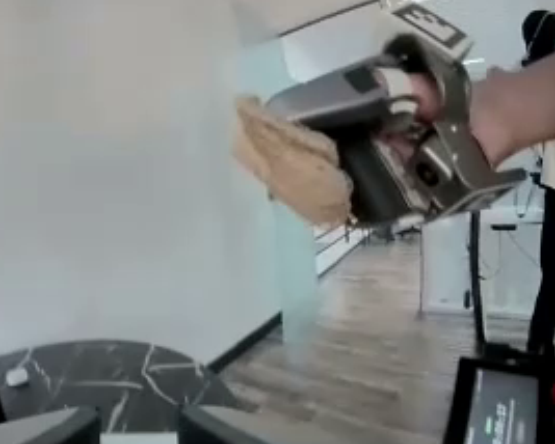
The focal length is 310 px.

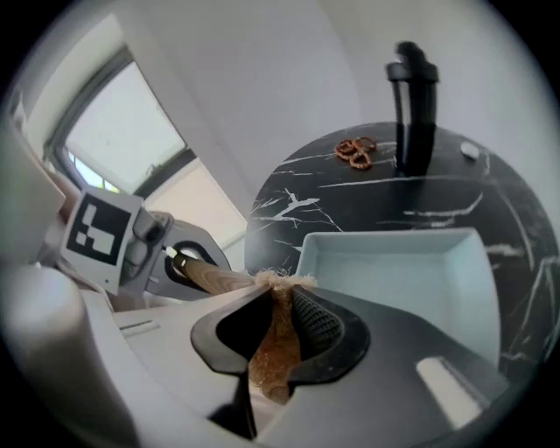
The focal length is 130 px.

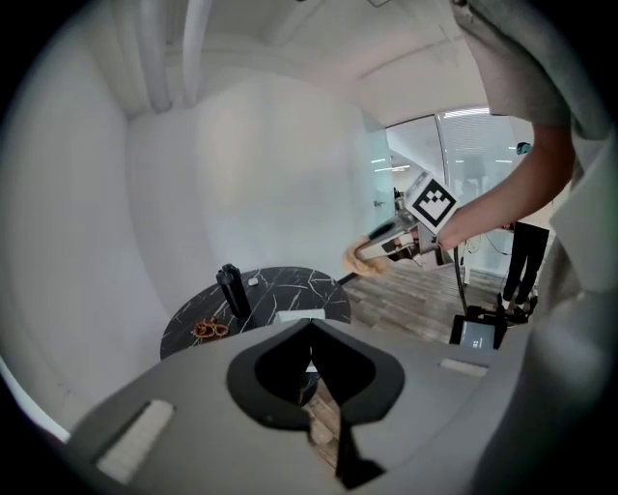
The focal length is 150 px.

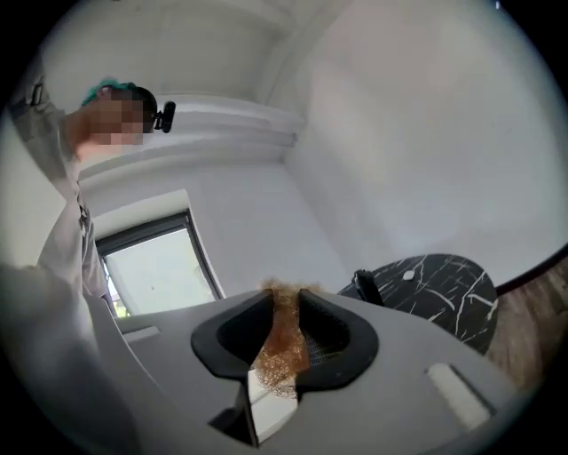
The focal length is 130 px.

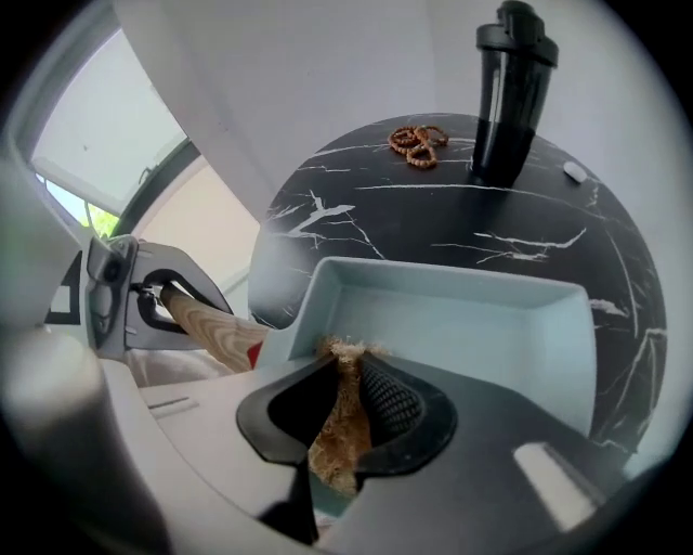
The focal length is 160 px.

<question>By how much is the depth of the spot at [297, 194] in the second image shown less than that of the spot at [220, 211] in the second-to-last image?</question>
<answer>62 cm.</answer>
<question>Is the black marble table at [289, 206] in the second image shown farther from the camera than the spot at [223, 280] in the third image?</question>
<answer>No.</answer>
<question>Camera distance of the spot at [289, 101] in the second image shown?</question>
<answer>51 cm.</answer>
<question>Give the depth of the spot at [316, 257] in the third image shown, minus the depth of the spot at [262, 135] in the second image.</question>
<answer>94 cm.</answer>
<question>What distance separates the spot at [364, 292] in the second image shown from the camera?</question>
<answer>11 cm.</answer>
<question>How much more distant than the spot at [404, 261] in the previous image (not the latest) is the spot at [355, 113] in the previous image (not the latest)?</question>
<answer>12 cm.</answer>
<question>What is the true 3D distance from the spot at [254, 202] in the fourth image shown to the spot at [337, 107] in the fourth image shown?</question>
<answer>103 cm.</answer>
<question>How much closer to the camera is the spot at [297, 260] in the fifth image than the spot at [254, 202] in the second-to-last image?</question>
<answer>90 cm.</answer>
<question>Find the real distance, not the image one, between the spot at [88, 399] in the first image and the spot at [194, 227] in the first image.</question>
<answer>117 cm.</answer>
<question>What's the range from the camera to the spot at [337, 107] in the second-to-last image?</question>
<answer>82 cm.</answer>
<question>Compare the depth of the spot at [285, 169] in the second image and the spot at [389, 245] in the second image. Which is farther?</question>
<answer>The spot at [285, 169] in the second image.</answer>
